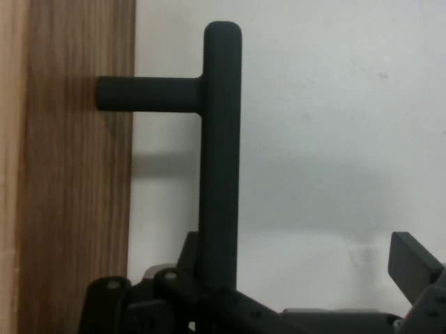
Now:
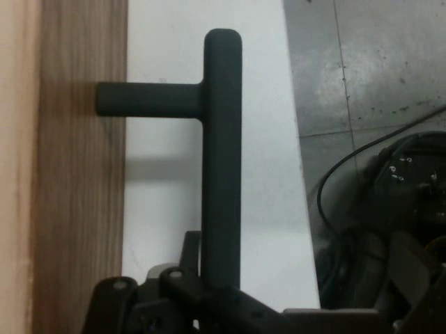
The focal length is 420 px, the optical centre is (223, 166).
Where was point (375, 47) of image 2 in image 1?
out of view
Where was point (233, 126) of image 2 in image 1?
moved
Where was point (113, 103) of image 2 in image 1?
moved
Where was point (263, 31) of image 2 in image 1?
out of view
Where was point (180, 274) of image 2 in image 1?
on the gripper
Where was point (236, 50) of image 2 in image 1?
moved
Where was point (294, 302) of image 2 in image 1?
out of view
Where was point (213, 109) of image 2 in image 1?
moved
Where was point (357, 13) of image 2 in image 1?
out of view
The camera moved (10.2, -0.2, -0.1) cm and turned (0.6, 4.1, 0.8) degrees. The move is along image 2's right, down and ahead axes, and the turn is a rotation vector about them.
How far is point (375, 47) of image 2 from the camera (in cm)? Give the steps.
In image 1: out of view, so can't triangulate
Depth ≈ 84.7 cm
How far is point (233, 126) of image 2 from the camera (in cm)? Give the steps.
In image 1: it moved, so can't triangulate
Depth ≈ 13.3 cm
